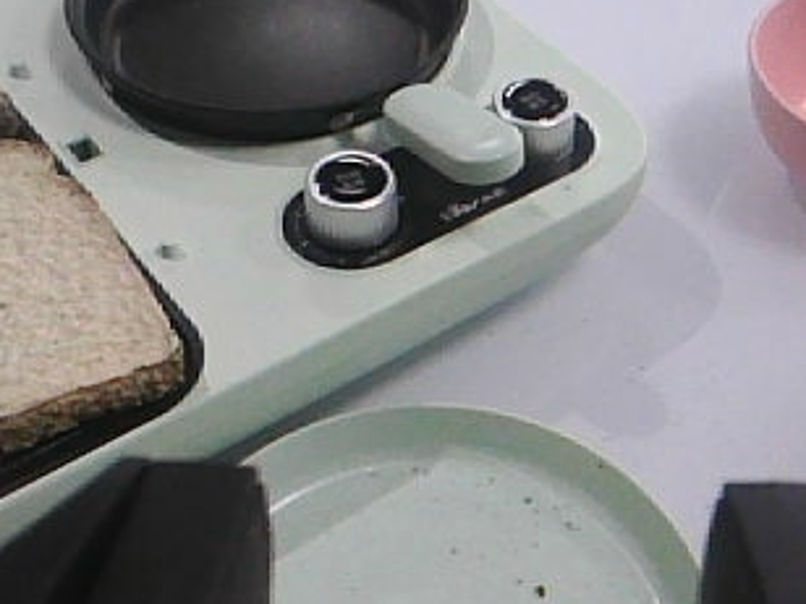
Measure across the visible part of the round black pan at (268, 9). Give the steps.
Physical size ≈ 16.3 cm
Edges: (64, 15), (467, 15)
Size in the image = 467 - 64 = 403 px
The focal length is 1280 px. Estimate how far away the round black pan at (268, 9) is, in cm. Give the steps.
Distance from the camera = focal length * physical size / size in the image = 1280 * 16.3 / 403 = 51.8 cm
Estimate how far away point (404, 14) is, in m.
0.574
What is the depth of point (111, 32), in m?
0.542
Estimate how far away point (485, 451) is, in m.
0.463
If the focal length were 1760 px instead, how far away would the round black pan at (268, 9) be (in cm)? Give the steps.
Distance from the camera = focal length * physical size / size in the image = 1760 * 16.3 / 403 = 71.2 cm
